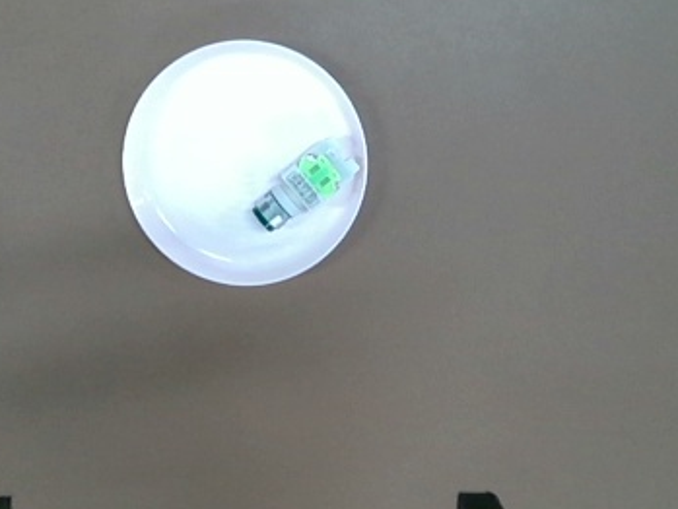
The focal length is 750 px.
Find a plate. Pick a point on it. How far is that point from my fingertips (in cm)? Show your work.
Where the fingertips would meet: pixel (236, 508), depth ≈ 16.4 cm
Plate: pixel (232, 113), depth ≈ 57.3 cm
Ahead = object depth − fingertip depth = 57.3 − 16.4 = 40.9 cm
Right of the fingertips ≈ -3.0 cm
Down from the fingertips ≈ -15.2 cm
Distance = √(ahead² + right² + down²) = √(40.9² + (-3.0)² + (-15.2)²) = 43.7 cm
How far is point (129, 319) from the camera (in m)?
0.608
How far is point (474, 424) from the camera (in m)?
0.608
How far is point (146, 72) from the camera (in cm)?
57.5
